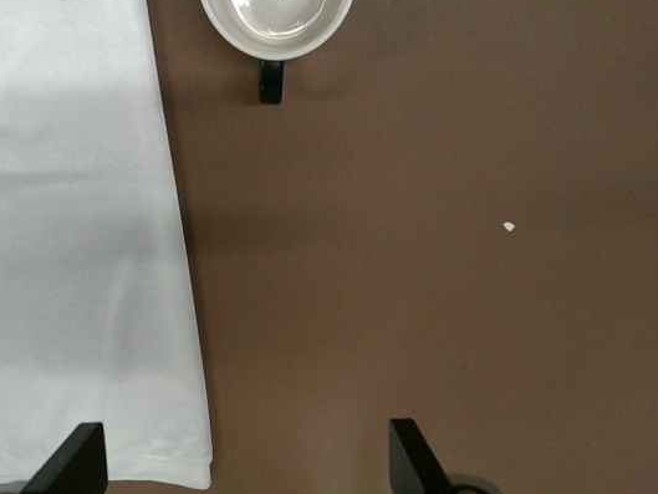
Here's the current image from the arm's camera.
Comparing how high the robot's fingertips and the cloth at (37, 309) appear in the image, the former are lower.
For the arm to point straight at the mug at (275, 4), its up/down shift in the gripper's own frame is 22.2 centimeters up.
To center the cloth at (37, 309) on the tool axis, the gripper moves 22.6 centimeters left and 3.3 centimeters down.
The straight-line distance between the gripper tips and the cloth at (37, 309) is 38.5 centimeters.
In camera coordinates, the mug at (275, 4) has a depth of 36.2 centimeters.
